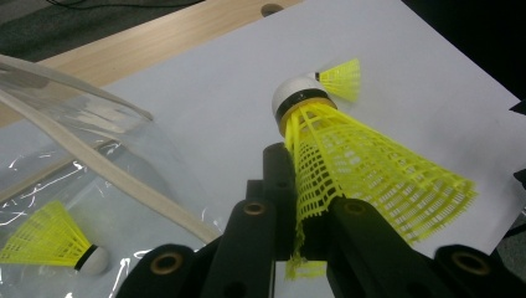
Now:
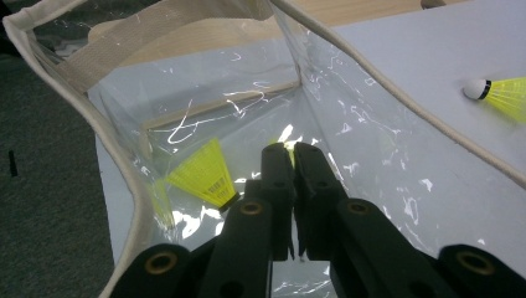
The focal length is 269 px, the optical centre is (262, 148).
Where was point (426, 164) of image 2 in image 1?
hidden
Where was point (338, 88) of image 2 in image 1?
[188, 113]
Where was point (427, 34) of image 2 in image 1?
[266, 41]
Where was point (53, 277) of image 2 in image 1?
out of view
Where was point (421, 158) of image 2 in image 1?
hidden
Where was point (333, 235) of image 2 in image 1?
on the gripper
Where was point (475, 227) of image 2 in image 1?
hidden
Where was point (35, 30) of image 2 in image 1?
out of view
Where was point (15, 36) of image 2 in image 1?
out of view
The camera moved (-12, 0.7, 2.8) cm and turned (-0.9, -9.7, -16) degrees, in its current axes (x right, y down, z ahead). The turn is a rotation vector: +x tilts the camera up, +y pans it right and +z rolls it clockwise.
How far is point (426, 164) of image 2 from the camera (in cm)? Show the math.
Match in image 1: hidden, so can't triangulate
Estimated depth ≈ 32.6 cm
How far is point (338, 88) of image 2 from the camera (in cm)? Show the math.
Match in image 1: (188, 113)
Lens distortion: small
Corrected for the turn = (188, 113) rotated by (0.9, 9.7, 16) degrees = (247, 97)
Disparity in x = 247 - 338 = -91 px
Pixels from centre = 247 - 262 = -15 px
Depth = (focal length × move right - pixels from centre × move ahead) / disparity = (269 × (-12) - (-15) × 2.8) / (-91) = (-3228 - (-42)) / (-91) = -3186 / (-91) = 35.0 cm
